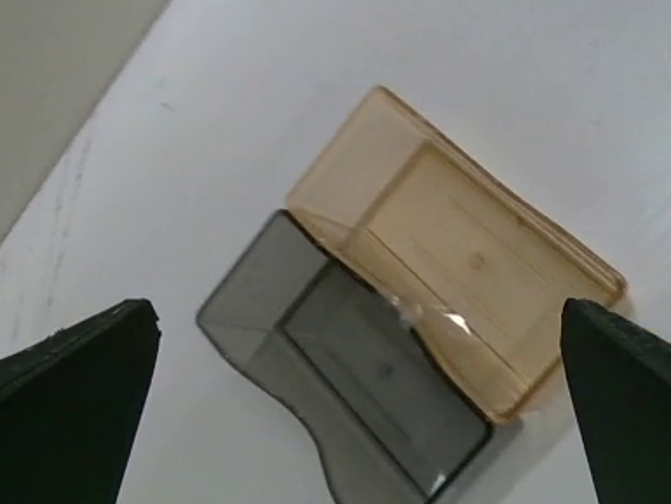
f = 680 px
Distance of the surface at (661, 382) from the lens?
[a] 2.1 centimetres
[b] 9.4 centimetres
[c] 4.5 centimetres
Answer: b
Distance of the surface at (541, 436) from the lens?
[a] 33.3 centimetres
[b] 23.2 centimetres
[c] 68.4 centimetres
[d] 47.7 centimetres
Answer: a
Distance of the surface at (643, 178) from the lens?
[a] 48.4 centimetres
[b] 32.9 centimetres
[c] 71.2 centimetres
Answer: b
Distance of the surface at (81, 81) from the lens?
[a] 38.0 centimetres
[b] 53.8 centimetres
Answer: b
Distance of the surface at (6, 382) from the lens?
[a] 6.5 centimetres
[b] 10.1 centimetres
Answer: b
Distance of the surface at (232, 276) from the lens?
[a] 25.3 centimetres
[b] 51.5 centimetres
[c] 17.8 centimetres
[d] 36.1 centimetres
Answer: d
